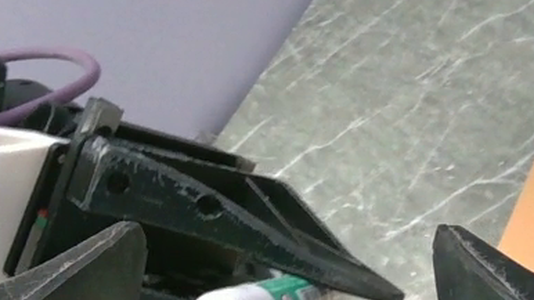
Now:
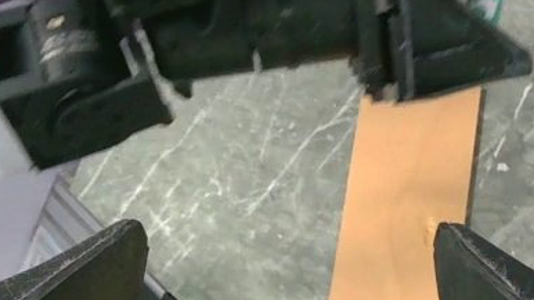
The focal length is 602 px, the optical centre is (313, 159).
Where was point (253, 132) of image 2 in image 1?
[408, 159]
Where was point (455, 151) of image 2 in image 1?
out of view
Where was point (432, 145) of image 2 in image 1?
out of view
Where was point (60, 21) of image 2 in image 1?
moved
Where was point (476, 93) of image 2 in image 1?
out of view
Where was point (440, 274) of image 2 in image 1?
on the gripper
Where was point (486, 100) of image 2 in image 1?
out of view
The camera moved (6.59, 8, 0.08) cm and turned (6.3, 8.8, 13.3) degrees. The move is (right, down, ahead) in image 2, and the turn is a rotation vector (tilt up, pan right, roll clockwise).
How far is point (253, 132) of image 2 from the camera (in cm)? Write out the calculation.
Same point in image 1: (408, 159)
Lens distortion: small
Corrected for the turn = (408, 159) rotated by (-6.3, -8.8, -13.3) degrees = (321, 213)
Shift in y = 213 - 132 = 81 px
Pixels from centre = 213 - 159 = 54 px
Depth = (focal length · move down - pixels from centre · move ahead) / shift = (602 · 8 - 54 · 0.08) / 81 = (4816 - 4.32) / 81 = 4811.68 / 81 = 59.4 cm
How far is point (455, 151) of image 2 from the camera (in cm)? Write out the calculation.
Same point in image 1: out of view, so can't triangulate
Depth ≈ 44.8 cm
